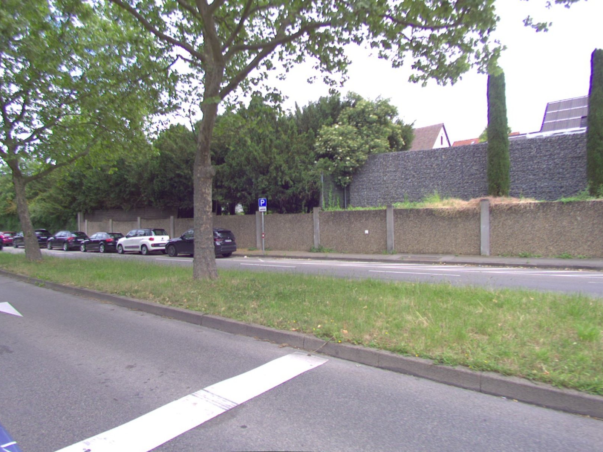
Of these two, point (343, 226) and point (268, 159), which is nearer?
point (343, 226)

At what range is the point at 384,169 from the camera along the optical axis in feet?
69.8

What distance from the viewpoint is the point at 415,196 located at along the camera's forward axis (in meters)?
20.6

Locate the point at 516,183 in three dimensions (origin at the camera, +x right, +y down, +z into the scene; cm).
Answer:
(999, -195, 1829)

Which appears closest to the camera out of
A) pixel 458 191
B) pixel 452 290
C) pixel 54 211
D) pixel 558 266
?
pixel 452 290

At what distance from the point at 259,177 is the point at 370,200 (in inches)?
257

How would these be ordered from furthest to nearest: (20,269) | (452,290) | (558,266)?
1. (558,266)
2. (20,269)
3. (452,290)

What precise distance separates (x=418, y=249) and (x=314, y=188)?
628 cm

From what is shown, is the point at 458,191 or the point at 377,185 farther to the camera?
the point at 377,185

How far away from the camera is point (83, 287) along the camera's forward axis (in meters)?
8.81

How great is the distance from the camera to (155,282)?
8.50 m

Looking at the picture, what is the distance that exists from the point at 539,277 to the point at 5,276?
16962mm

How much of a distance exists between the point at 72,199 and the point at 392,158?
29330 mm

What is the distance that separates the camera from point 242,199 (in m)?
23.5

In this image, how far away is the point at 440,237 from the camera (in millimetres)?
17125

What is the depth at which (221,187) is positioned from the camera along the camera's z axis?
24758 mm

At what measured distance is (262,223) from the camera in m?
22.3

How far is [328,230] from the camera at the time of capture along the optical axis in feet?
65.4

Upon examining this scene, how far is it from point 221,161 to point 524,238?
18.8 m

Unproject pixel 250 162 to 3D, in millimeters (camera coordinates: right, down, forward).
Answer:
(-3014, -3646, 22003)

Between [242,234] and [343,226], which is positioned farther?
[242,234]

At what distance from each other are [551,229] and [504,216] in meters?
1.62

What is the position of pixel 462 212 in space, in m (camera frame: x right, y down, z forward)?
(6.85, -0.57, 16.58)
